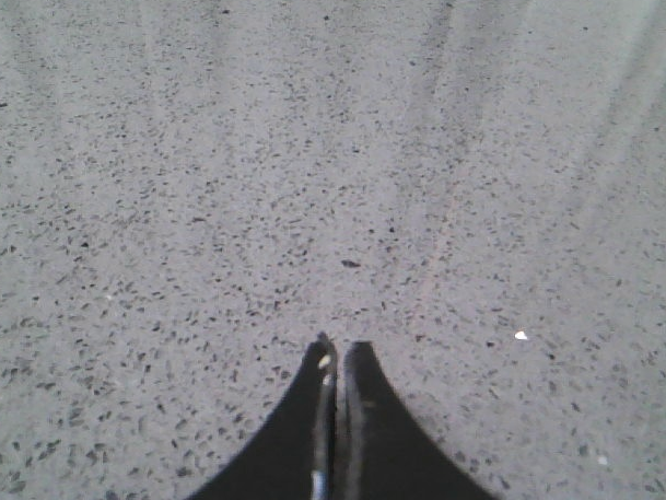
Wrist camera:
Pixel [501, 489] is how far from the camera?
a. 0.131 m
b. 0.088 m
a.
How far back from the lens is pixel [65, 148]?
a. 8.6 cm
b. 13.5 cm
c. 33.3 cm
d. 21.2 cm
d.
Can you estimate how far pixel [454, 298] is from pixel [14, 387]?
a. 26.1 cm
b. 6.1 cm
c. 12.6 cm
c.
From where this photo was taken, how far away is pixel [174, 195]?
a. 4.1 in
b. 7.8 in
b.
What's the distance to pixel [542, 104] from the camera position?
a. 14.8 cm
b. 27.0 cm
b.
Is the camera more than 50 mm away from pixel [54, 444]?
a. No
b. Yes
b.
